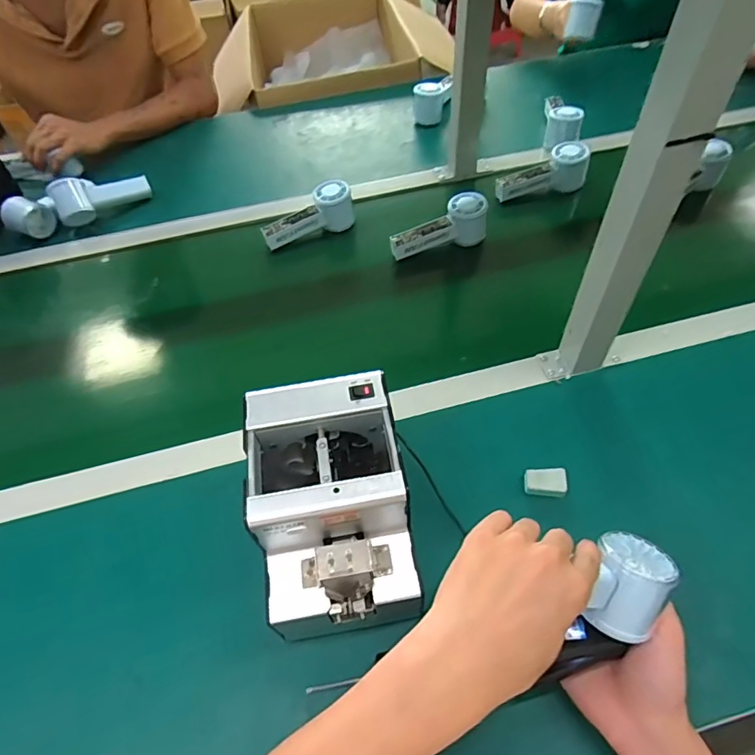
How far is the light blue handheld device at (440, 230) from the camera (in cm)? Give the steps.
Edges: (390, 237), (487, 218)
True size ≈ 14.8 cm
Size in the image = √((487 - 390)² + (237 - 218)²) = 99 px
Focal length ≈ 510 px
Distance from the camera = focal length · true size / size in the image = 510 · 14.8 / 99 = 76.2 cm
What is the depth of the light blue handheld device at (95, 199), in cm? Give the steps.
Edges: (47, 196), (152, 192)
True size ≈ 17.2 cm
Size in the image = √((152 - 47)² + (196 - 192)²) = 105 px
Distance from the camera = focal length · true size / size in the image = 510 · 17.2 / 105 = 83.5 cm
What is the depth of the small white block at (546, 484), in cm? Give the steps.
Edges: (523, 482), (567, 482)
True size ≈ 4.6 cm
Size in the image = 567 - 523 = 44 px
Distance from the camera = focal length · true size / size in the image = 510 · 4.6 / 44 = 53.3 cm
